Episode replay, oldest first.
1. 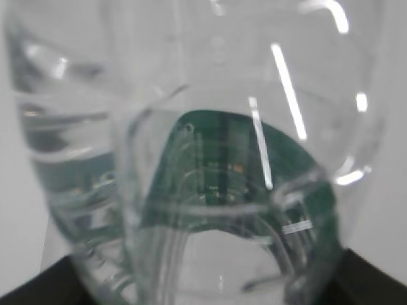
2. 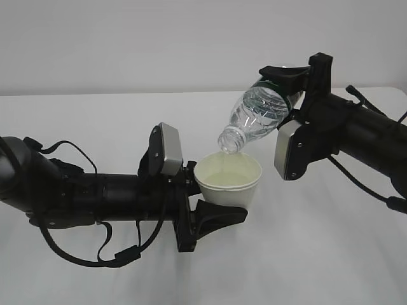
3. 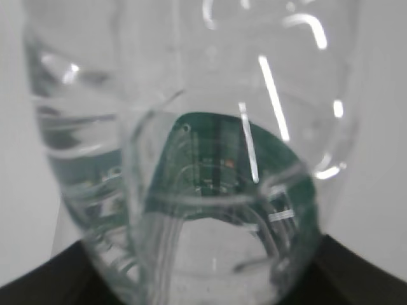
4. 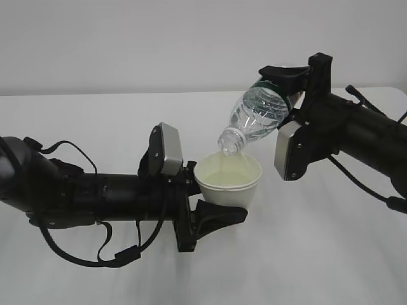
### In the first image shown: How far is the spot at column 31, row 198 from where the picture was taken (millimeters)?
360

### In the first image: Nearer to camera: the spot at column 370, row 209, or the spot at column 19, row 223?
spot at column 370, row 209

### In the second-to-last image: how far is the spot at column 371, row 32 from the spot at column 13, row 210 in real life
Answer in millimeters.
406

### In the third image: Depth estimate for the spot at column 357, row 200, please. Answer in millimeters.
253

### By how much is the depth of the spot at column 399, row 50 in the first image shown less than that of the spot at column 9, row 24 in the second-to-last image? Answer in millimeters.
98

